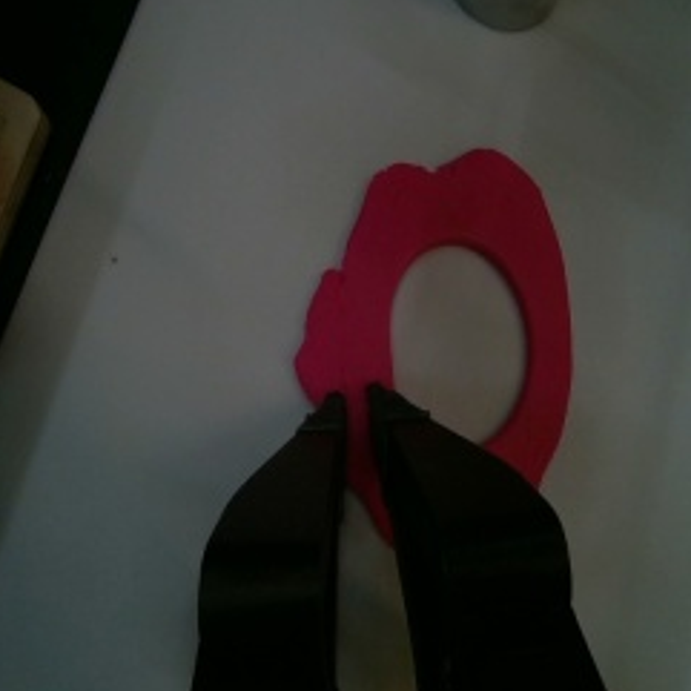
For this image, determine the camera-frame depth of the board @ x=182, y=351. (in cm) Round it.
Depth: 14 centimeters.
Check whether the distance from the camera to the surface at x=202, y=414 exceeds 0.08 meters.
yep
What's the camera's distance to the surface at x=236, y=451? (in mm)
Depth: 143 millimeters.
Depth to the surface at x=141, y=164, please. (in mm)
Estimated at 149 millimeters.
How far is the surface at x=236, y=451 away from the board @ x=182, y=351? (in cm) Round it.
The distance is about 3 centimeters.
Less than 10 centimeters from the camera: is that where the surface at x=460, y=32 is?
nope
